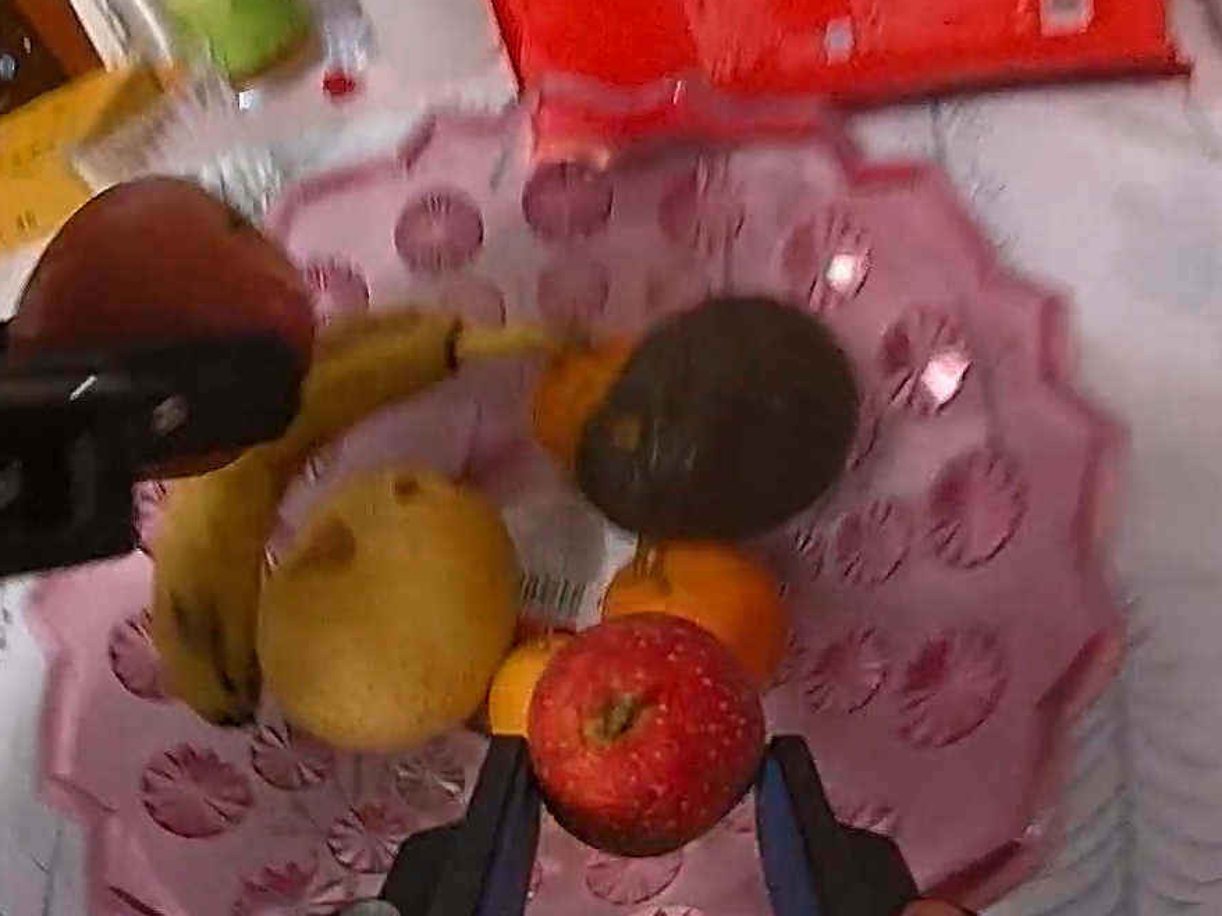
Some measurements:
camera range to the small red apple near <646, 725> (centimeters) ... 10.5
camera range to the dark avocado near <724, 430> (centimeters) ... 17.2
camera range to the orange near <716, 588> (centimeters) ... 19.2
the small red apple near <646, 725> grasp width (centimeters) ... 3.1
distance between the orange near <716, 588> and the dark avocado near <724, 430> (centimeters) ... 3.9
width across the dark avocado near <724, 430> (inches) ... 2.1
